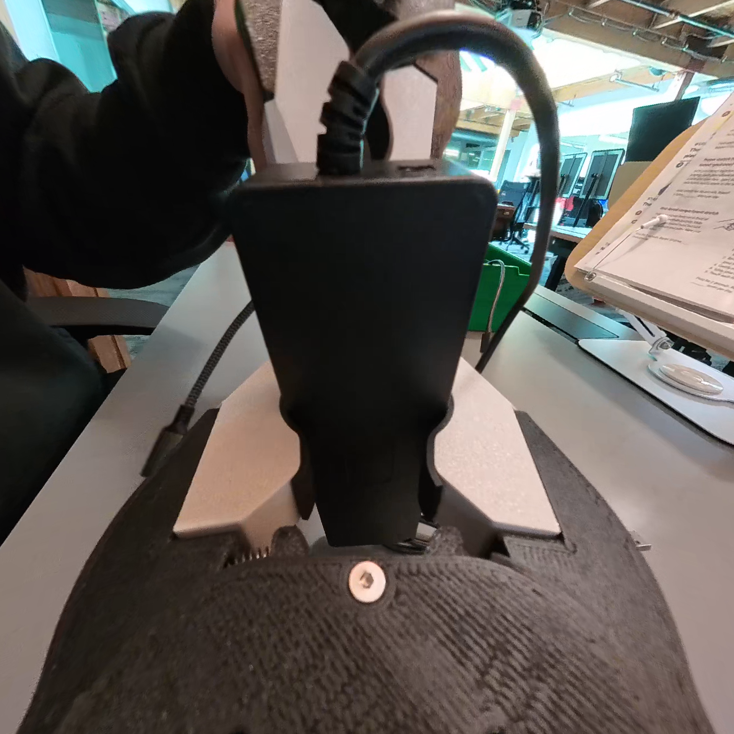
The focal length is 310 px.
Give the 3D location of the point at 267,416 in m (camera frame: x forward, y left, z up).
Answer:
(0.087, 0.028, -0.014)

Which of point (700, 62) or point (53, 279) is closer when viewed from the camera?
point (53, 279)

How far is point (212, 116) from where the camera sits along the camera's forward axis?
0.189 m

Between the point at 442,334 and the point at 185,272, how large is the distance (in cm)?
303.3

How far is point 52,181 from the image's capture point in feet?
0.712

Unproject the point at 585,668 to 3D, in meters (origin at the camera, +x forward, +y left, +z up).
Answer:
(0.041, -0.029, -0.040)

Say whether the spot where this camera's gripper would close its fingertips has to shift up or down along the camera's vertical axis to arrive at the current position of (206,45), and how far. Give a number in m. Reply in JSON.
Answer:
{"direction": "up", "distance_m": 0.156}

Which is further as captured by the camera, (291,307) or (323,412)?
(323,412)

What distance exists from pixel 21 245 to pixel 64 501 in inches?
8.53

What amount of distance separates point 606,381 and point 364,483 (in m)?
0.412

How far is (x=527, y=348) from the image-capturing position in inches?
17.42

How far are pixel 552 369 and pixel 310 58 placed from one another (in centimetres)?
40.5

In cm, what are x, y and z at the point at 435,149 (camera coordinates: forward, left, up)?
(13.0, -2.9, 9.2)

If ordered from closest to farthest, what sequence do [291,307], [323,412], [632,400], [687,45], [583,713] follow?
[583,713] → [291,307] → [323,412] → [632,400] → [687,45]

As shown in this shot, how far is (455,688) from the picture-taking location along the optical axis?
0.130 ft

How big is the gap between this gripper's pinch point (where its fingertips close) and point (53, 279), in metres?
0.912

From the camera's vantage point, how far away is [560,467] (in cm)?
7.3

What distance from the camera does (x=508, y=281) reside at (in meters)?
0.417

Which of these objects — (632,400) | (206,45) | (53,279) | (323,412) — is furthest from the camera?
(53,279)

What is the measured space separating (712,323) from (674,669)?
1.193 feet

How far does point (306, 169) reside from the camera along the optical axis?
60 millimetres

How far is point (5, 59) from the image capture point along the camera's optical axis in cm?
20.9

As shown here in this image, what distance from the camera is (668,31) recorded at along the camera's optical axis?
4678mm

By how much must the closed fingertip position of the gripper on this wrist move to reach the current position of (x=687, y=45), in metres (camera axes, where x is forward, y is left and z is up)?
(4.638, -4.993, 4.984)

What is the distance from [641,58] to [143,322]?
7.870 m

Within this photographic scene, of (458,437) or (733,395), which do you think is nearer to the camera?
(458,437)

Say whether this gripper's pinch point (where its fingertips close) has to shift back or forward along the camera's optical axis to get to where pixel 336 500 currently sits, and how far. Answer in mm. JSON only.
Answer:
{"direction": "back", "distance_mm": 46}
